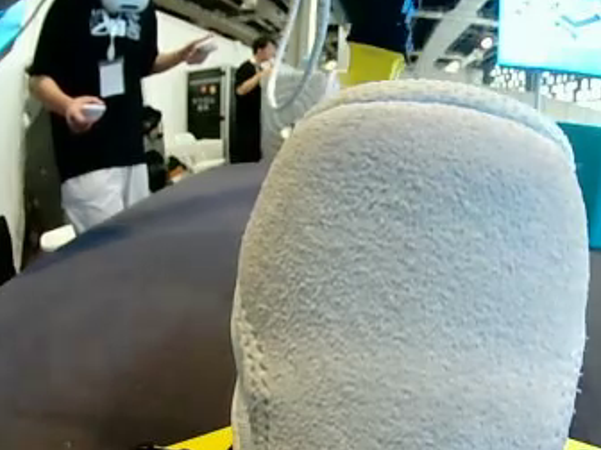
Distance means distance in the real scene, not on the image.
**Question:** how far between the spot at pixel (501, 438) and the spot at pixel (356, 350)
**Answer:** 2.7 centimeters

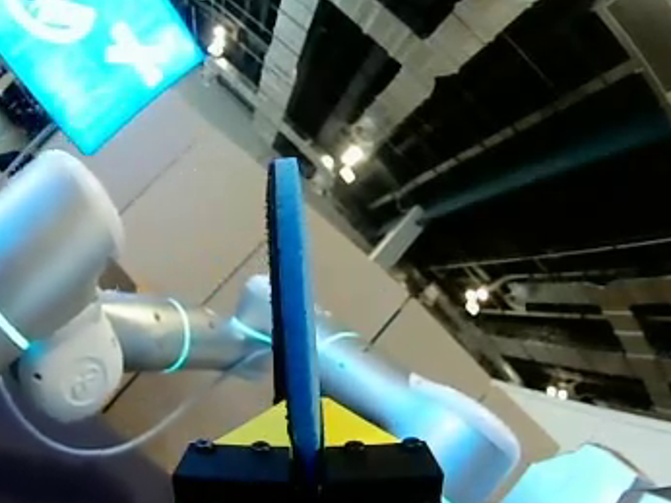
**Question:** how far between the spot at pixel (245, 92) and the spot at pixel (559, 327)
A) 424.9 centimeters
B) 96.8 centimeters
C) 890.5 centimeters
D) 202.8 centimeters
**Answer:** C

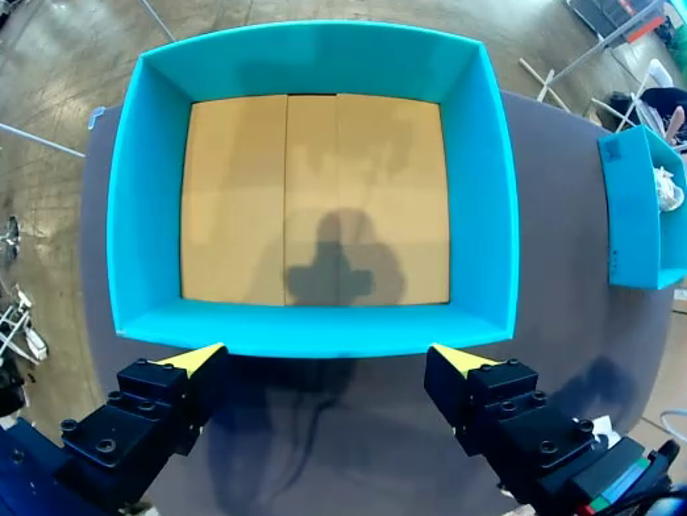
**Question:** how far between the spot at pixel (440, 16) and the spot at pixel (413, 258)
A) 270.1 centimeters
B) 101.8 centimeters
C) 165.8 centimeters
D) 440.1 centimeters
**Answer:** C

